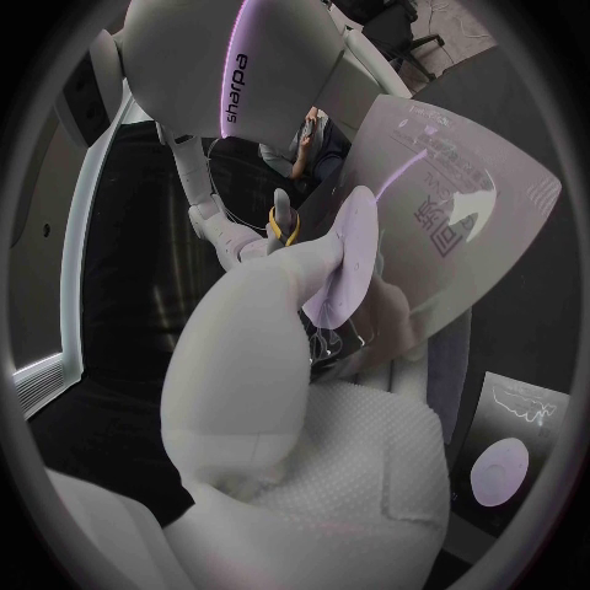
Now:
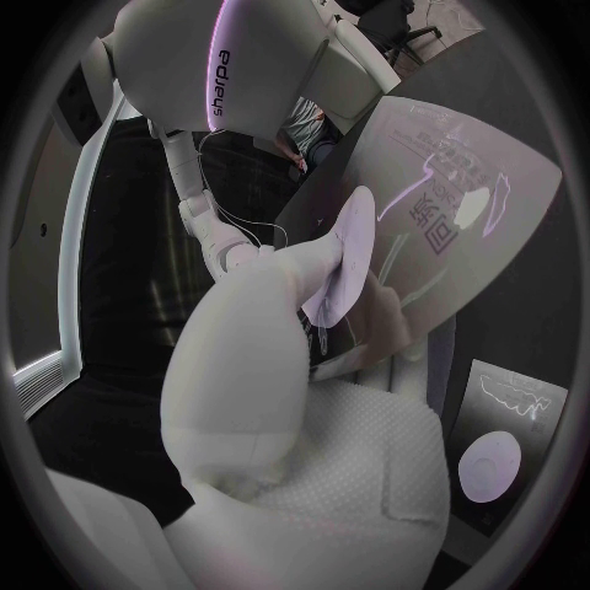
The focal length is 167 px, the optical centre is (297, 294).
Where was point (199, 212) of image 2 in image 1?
[210, 215]
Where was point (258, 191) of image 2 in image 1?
[263, 199]
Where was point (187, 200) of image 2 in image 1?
[197, 206]
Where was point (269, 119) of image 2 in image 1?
[284, 128]
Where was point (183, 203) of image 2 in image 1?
[193, 208]
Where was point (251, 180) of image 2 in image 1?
[256, 188]
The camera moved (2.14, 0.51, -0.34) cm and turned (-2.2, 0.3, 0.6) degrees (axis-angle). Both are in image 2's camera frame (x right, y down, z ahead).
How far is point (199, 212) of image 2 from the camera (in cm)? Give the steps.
Same point in image 1: (210, 215)
Lens distortion: too large to triangulate
Estimated depth ≈ 37.5 cm
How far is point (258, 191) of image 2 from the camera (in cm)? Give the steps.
Same point in image 1: (263, 199)
Lens distortion: too large to triangulate
Estimated depth ≈ 104.5 cm
